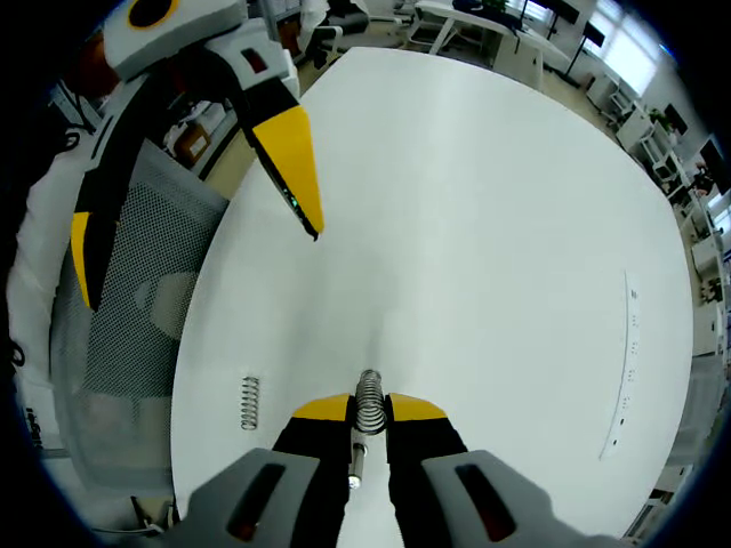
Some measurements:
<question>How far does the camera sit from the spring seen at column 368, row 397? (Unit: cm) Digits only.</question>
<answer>11.0</answer>
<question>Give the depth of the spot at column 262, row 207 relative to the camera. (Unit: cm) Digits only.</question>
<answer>24.6</answer>
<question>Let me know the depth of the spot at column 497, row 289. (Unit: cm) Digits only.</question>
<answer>21.5</answer>
